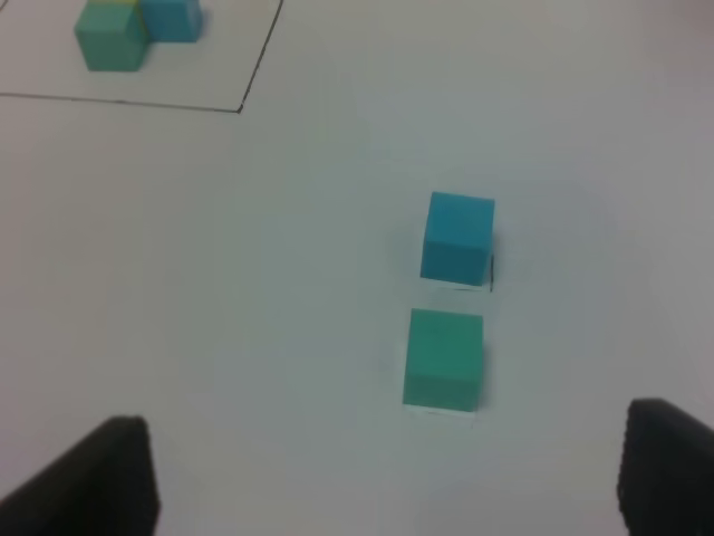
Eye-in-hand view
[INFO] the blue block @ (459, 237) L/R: Right
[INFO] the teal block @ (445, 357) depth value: 14.2 inches
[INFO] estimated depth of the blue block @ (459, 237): 16.2 inches
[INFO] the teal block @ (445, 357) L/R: Right
